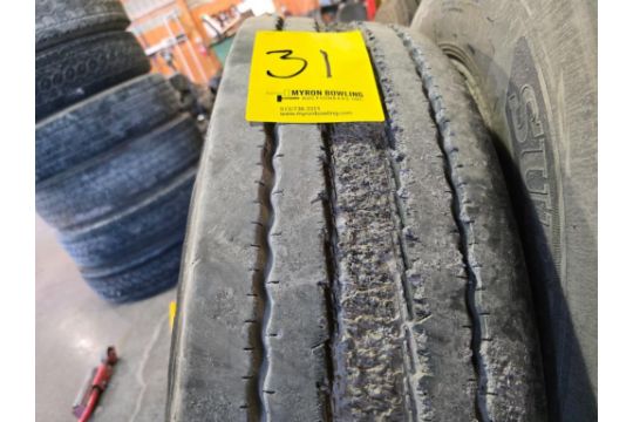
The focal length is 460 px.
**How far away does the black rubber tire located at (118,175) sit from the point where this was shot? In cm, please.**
231.2 cm.

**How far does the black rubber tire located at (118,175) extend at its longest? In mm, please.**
920 mm.

